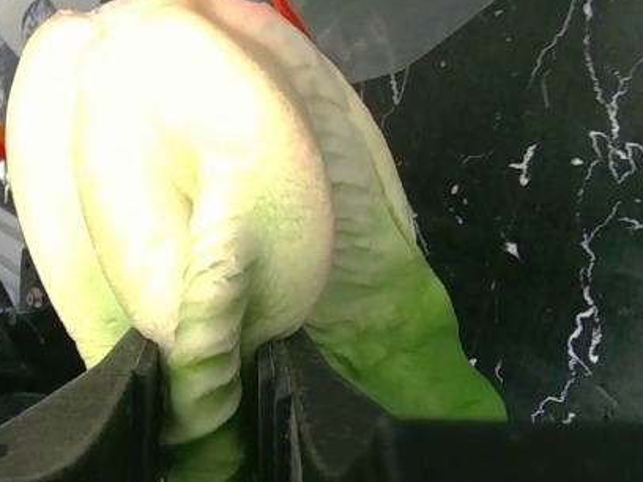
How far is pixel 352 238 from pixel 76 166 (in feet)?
0.177

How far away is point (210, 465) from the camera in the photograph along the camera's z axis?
106mm

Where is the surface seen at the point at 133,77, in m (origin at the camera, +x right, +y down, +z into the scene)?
(-0.033, -0.028, 0.117)

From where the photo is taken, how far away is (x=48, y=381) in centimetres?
38.6

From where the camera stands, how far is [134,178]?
0.376 feet

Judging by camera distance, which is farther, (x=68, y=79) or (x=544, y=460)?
(x=68, y=79)

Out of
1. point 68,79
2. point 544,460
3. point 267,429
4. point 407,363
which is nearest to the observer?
point 544,460

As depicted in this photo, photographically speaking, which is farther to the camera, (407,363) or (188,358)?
(407,363)

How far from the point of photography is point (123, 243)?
114 millimetres

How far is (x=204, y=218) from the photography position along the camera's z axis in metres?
0.110

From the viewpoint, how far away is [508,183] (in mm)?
285

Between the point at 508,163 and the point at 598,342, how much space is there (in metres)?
0.078

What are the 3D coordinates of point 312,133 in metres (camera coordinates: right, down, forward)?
(-0.002, -0.019, 0.124)

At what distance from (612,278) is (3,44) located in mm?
431

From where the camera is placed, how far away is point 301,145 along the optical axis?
0.116 meters

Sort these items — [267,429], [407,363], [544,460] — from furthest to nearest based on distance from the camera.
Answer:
1. [407,363]
2. [267,429]
3. [544,460]

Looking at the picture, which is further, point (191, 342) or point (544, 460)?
point (191, 342)

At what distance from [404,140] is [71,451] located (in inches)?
10.09

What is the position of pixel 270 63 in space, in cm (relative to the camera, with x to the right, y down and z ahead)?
(-0.9, -3.2, 12.2)

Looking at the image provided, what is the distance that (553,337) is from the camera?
284 millimetres

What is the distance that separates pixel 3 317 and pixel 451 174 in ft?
0.904

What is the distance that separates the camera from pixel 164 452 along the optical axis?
108 mm

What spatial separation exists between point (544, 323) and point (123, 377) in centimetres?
22.2
